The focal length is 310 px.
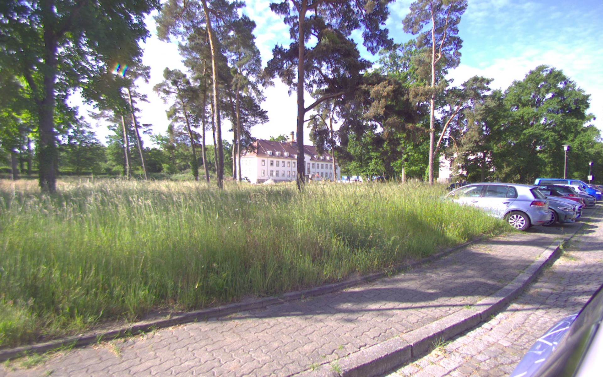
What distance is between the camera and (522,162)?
2392 inches

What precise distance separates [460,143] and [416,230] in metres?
58.3

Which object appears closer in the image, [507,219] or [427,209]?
[427,209]

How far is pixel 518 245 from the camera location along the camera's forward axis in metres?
6.87

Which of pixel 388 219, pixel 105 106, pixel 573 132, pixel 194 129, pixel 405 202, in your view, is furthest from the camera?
pixel 573 132

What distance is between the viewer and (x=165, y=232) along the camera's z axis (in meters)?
4.83

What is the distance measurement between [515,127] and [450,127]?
1527 centimetres

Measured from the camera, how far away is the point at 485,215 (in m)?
8.21

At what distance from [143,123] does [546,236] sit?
51.8 meters

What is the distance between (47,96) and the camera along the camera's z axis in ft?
44.8

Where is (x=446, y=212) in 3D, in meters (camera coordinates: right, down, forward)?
(3.49, 0.62, 7.32)

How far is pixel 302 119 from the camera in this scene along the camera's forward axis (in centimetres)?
1667

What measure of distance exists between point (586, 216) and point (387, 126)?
9.87 metres

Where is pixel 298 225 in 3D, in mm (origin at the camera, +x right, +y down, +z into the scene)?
(22, 611, 4868)

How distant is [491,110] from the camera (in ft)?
211

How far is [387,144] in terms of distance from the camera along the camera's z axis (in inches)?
573

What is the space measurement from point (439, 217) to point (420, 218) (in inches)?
23.5

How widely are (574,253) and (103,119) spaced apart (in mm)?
56826

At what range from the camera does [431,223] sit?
6785mm

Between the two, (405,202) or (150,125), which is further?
(150,125)

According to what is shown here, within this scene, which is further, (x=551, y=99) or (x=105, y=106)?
(x=551, y=99)

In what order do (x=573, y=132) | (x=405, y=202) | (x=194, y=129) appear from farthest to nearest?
(x=573, y=132), (x=194, y=129), (x=405, y=202)

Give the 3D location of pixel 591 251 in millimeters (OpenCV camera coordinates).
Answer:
(6549, 1434, 6937)
